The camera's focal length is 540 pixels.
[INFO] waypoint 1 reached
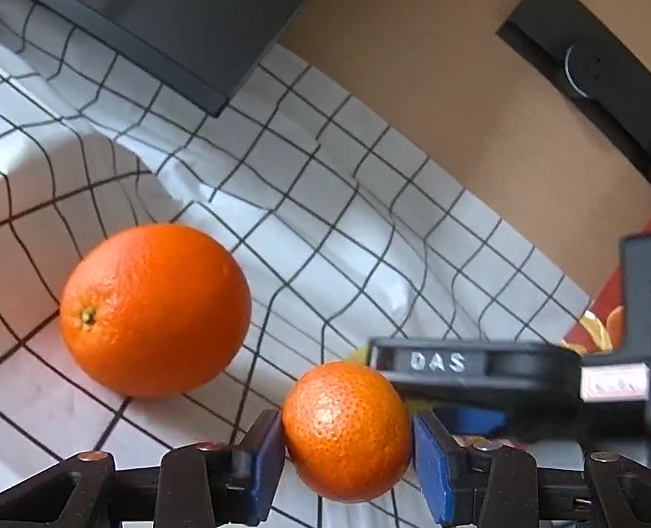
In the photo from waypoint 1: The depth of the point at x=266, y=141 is 440 millimetres.
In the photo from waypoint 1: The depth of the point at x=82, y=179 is 272 millimetres.
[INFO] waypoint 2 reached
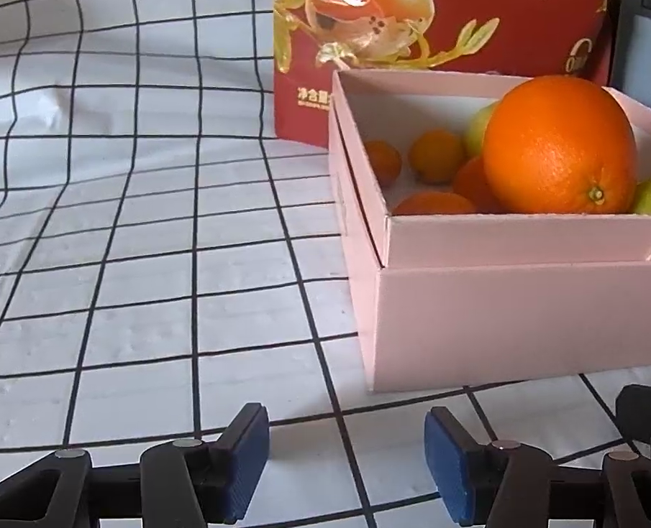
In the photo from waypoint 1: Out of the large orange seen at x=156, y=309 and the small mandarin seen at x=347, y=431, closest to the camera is the small mandarin.
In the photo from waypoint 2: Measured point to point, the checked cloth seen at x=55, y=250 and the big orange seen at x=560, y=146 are 252 millimetres apart.
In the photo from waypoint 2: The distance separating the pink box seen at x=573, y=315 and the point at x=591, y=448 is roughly 46 millimetres.
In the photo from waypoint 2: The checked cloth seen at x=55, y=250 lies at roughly 268 millimetres from the camera.
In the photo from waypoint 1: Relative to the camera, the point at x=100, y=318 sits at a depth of 168 millimetres.
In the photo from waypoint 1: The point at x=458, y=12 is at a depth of 462 millimetres.
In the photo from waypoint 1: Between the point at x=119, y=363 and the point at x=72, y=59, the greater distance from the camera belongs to the point at x=72, y=59.
